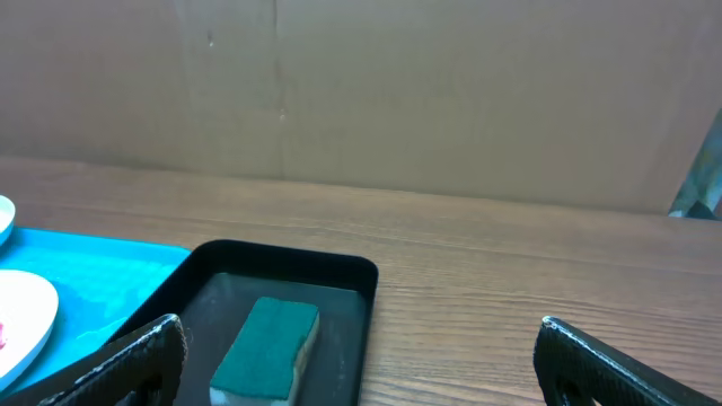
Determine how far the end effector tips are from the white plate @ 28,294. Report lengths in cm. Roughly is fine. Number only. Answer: 40
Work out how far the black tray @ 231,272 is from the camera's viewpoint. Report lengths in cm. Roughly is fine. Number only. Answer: 39
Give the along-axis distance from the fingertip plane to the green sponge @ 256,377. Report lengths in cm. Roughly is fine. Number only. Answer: 11
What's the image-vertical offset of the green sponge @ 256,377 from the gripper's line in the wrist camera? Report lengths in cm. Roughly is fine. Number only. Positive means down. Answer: +14
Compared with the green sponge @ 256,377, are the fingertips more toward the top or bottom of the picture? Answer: top
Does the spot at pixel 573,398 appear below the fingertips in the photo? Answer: yes
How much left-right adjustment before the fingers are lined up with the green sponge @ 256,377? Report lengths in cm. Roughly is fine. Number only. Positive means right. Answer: -7
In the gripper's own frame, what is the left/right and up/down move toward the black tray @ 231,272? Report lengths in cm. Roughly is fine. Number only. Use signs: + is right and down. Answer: (-14, +16)
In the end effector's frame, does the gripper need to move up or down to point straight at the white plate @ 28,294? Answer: down
